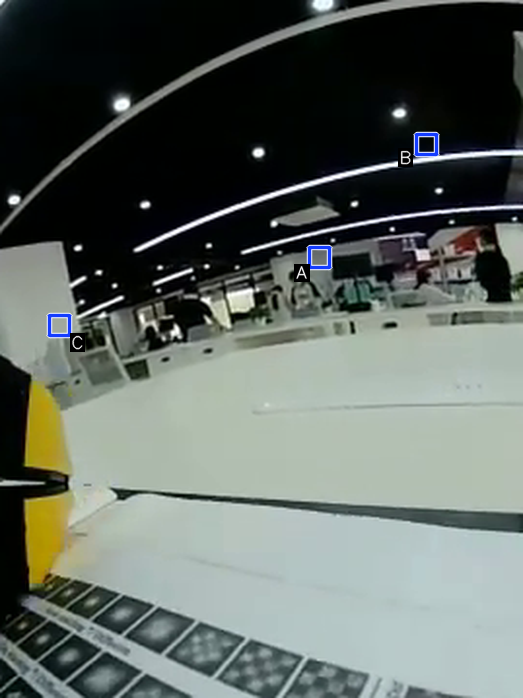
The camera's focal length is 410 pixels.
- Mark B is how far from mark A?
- Approx. 7.8 feet
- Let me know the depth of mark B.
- Approx. 13.6 feet
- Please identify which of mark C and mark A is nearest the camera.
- Mark C
